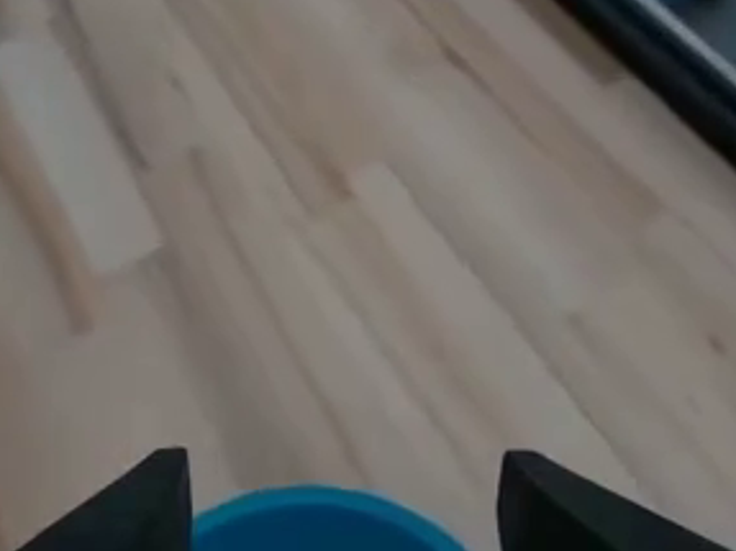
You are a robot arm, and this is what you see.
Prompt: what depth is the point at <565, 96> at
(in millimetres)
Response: 456 millimetres.

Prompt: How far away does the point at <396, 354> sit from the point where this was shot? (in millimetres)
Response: 391 millimetres.

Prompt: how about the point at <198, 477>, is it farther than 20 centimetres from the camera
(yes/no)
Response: Yes.

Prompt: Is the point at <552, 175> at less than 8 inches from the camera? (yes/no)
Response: No.

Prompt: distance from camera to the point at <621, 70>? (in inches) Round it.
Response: 18 inches.

